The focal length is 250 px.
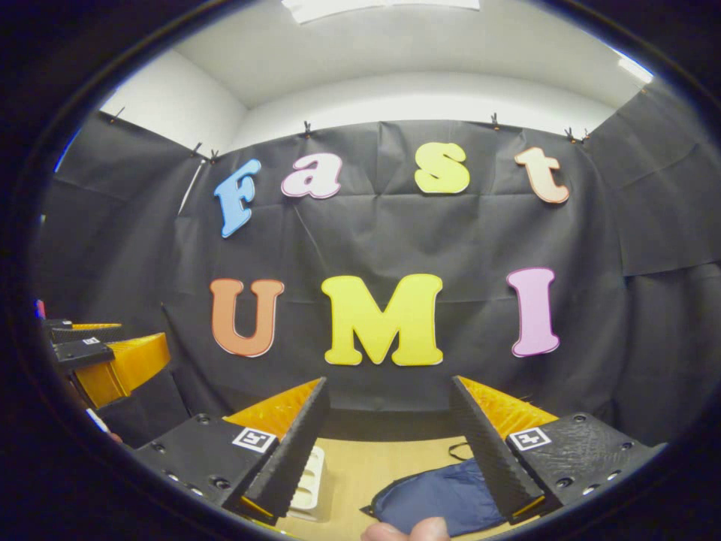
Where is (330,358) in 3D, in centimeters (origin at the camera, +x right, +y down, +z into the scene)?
(-9.6, 30.5, 71.7)

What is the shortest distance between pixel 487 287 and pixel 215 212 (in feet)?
3.662

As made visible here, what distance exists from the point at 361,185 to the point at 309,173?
0.233 metres

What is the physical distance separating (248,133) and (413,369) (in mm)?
1725

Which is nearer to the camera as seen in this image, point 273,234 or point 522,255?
point 522,255

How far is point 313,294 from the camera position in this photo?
2.541 feet

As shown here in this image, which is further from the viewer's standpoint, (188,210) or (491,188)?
(188,210)

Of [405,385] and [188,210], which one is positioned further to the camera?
[188,210]

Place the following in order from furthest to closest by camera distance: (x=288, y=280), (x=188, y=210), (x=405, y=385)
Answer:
(x=188, y=210) → (x=288, y=280) → (x=405, y=385)

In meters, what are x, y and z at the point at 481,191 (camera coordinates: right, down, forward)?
(0.398, -0.314, 0.733)

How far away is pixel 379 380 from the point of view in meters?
0.672

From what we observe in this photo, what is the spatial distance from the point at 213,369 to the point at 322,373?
0.479 metres

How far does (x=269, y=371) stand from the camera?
73.8cm

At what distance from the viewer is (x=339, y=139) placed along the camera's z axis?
0.913 m

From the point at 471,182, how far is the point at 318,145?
2.112 ft

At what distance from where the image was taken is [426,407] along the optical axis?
2.043 feet

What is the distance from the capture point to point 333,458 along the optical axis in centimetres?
57.2

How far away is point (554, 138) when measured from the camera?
0.692 m

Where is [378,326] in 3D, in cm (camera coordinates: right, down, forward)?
(5.1, 18.4, 70.5)

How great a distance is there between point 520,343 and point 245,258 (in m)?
0.988

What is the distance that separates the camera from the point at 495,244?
686 millimetres

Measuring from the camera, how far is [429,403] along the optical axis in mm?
623

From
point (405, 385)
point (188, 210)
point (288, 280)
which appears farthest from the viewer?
point (188, 210)
